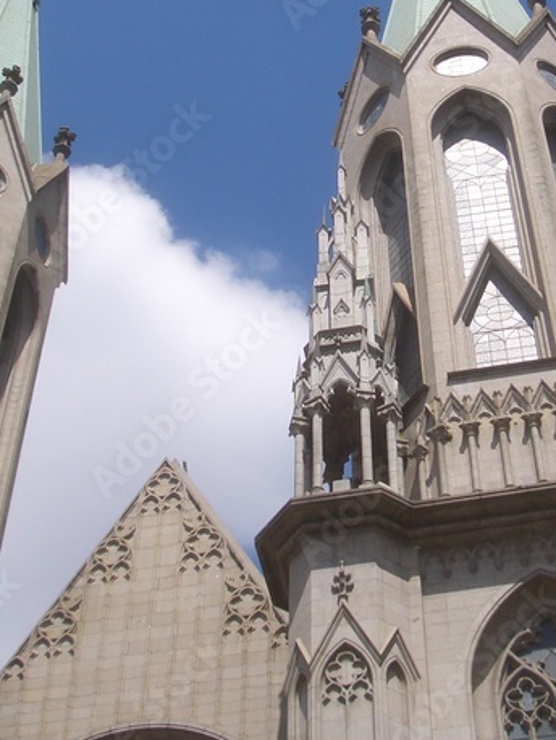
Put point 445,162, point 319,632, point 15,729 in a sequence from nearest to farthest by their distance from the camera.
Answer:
point 319,632
point 15,729
point 445,162

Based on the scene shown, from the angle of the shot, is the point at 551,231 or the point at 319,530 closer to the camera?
the point at 319,530

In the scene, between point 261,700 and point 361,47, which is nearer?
point 261,700

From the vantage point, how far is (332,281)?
2026 centimetres

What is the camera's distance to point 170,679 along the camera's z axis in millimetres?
18629

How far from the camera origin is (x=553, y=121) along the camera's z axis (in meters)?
24.1

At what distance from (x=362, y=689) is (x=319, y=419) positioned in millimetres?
4130

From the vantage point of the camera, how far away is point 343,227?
21593 mm

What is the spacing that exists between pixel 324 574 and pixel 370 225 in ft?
28.4

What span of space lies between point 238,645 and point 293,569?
273 centimetres

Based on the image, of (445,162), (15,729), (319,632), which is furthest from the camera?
(445,162)

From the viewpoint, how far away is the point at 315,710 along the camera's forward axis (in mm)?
14777

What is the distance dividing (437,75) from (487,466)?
31.0ft

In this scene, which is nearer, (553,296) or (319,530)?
(319,530)

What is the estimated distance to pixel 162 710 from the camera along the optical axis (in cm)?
1827

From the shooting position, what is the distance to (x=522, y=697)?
607 inches

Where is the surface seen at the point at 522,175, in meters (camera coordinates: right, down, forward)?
(3.63, -2.88, 22.33)

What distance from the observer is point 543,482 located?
16.6 meters

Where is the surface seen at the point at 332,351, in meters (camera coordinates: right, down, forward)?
(0.67, -0.23, 18.91)

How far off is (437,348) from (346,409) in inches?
76.3

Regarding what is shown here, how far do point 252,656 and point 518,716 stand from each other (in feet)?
14.0

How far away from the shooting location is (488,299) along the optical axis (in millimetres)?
20774

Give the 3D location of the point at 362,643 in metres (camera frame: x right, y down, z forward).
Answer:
(0.83, 2.65, 15.18)
